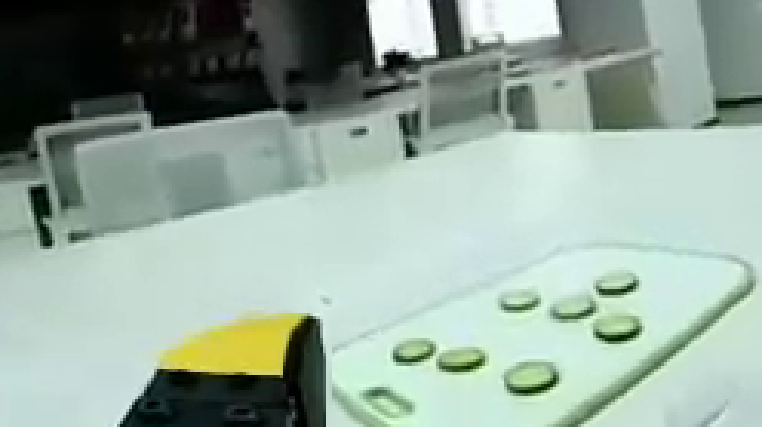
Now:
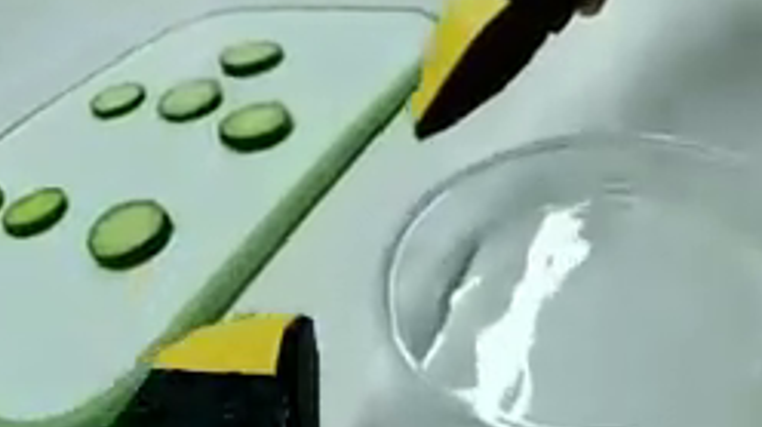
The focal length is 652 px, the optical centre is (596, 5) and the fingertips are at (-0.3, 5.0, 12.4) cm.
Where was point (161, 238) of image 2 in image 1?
[552, 382]
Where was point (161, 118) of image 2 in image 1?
[552, 316]
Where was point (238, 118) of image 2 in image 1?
[607, 323]
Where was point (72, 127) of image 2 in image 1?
[485, 313]
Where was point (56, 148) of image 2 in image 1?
[475, 325]
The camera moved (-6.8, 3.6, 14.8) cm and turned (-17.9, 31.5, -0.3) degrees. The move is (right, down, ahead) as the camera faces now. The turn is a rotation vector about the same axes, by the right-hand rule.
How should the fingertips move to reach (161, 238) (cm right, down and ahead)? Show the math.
Match in image 1: (552, 382)
Lens distortion: too large to triangulate
Depth by eye ≈ 16.0 cm
Right of the camera ≈ -13.6 cm
Down from the camera ≈ 7.2 cm
Offset = (right, down, depth) - fingertips = (-13.6, 7.2, 16.0) - (-0.3, 5.0, 12.4) = (-13.3, 2.2, 3.6) cm
Between the fingers? no
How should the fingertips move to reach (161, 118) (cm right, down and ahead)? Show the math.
Match in image 1: (552, 316)
Lens distortion: too large to triangulate
Depth by eye ≈ 23.6 cm
Right of the camera ≈ -19.1 cm
Down from the camera ≈ 4.9 cm
Offset = (right, down, depth) - fingertips = (-19.1, 4.9, 23.6) - (-0.3, 5.0, 12.4) = (-18.8, -0.1, 11.2) cm
Between the fingers? no
